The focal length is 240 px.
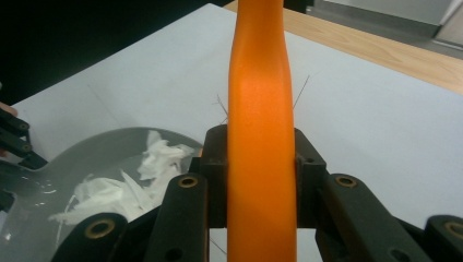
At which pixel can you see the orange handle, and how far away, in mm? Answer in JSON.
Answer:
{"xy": [261, 136], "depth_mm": 82}

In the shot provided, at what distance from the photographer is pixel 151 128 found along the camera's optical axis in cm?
29.1

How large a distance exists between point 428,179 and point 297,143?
200 millimetres

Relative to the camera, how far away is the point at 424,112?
0.26 meters

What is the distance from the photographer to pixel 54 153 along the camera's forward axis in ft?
0.95

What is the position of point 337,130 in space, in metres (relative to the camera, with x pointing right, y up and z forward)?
(0.116, 0.000, 0.259)

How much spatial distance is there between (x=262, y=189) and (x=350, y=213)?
0.03 metres

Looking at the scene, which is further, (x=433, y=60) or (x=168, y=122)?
(x=433, y=60)

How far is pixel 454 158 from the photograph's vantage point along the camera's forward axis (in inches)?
8.72

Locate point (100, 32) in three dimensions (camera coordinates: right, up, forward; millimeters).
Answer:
(-233, 176, 422)

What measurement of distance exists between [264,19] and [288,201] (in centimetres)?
7.0

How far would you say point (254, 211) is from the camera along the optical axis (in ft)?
0.25

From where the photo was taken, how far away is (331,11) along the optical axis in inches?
63.62

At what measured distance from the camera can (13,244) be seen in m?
0.22

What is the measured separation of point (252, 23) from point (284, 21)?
0.40 metres

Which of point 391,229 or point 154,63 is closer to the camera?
point 391,229

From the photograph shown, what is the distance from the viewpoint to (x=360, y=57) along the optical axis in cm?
35.4

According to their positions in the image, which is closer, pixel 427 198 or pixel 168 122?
pixel 427 198
